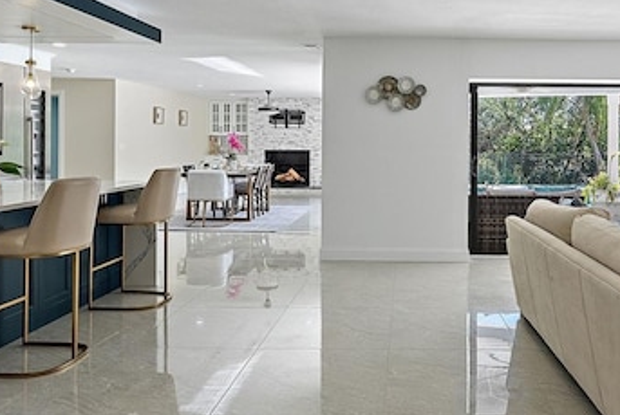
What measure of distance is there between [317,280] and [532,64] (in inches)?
120

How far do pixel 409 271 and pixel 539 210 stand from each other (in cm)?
230

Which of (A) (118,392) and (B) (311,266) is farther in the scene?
(B) (311,266)

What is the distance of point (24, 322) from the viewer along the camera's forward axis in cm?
428

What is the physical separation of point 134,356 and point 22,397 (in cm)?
65

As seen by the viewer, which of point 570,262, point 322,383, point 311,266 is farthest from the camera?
point 311,266

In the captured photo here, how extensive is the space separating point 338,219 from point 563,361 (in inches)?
143

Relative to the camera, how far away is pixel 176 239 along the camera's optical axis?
8150 millimetres

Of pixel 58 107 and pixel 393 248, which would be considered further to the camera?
pixel 58 107

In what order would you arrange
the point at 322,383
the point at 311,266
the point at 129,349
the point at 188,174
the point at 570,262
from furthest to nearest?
the point at 188,174, the point at 311,266, the point at 129,349, the point at 322,383, the point at 570,262

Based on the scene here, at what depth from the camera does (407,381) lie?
134 inches

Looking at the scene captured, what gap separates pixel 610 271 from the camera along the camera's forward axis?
2.53 meters

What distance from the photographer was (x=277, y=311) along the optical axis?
483 cm

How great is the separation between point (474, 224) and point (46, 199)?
4549 millimetres

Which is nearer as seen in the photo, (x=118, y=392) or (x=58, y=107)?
(x=118, y=392)

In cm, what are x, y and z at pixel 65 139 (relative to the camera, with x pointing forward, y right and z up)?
(1254, -426, 125)

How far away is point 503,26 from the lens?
5.67m

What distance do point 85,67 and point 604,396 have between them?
9115 mm

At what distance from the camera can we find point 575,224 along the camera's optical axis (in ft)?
10.6

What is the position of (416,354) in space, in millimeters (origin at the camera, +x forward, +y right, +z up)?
(3796, 608, -820)

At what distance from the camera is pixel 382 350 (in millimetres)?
3886

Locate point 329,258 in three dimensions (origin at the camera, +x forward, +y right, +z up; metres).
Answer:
(6.71, 0.22, -0.50)

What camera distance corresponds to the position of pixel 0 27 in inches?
222
